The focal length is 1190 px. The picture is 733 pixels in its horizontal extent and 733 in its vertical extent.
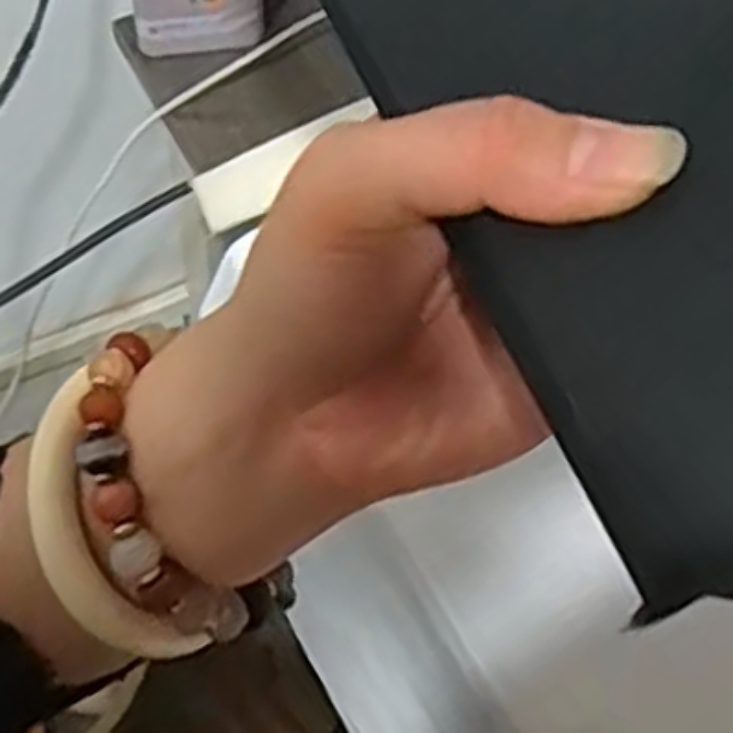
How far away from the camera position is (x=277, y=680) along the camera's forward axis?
3.870ft

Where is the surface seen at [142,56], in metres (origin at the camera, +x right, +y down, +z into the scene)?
(-0.126, -0.175, 0.647)

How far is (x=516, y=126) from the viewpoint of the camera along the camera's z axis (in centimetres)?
20.6

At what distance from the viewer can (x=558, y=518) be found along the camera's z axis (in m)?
0.505

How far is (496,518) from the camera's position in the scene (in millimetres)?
526

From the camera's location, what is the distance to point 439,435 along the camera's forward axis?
0.823 feet

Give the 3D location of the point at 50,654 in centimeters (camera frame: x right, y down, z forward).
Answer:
(-8.5, 7.7, 32.6)

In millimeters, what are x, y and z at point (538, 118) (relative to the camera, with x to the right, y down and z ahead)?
(30, -43, 207)

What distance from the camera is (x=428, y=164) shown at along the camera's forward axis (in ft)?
0.696

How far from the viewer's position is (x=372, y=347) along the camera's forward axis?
243 millimetres

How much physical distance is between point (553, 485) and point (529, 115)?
0.319m

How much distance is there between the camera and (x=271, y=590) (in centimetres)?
32.1

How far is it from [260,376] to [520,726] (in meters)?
0.273

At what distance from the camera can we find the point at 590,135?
0.676 feet
